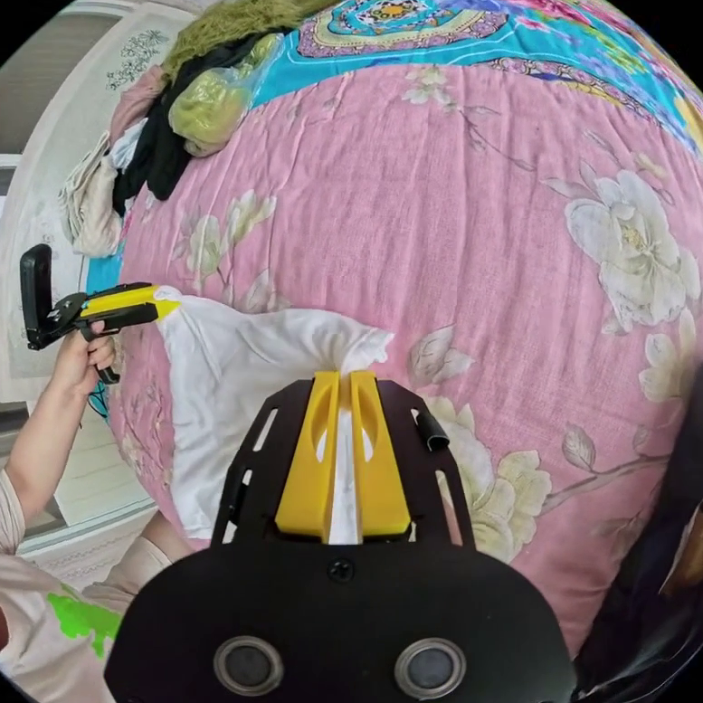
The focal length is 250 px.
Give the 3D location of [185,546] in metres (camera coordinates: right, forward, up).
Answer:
(-0.502, 0.511, -0.576)

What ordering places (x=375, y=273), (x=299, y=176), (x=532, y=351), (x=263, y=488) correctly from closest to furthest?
(x=263, y=488) → (x=532, y=351) → (x=375, y=273) → (x=299, y=176)

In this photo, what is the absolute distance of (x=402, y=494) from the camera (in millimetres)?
62

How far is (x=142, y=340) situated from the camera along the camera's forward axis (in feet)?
1.29

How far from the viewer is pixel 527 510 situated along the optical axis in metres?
0.14

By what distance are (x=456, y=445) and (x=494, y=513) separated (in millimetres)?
68

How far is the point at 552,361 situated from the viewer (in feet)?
0.45

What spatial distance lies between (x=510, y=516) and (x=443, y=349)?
14.3 cm

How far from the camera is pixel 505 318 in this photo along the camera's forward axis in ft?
0.49

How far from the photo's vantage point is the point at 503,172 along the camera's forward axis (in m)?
0.14

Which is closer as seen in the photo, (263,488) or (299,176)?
(263,488)

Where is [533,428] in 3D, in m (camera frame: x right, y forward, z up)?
(0.128, 0.144, -0.051)

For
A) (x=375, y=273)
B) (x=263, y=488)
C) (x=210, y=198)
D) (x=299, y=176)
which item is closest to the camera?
(x=263, y=488)

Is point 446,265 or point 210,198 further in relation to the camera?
point 210,198

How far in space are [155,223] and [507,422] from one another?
0.62 metres

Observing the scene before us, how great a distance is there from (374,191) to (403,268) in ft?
0.24

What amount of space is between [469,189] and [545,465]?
8.14 inches

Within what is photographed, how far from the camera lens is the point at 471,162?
15.1 centimetres

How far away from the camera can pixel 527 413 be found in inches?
5.77

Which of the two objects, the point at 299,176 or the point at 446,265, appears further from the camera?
the point at 299,176

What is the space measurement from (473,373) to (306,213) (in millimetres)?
198

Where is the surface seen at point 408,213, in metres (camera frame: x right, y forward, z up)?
(0.044, 0.175, 0.106)

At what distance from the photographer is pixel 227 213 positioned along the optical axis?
26.7 cm
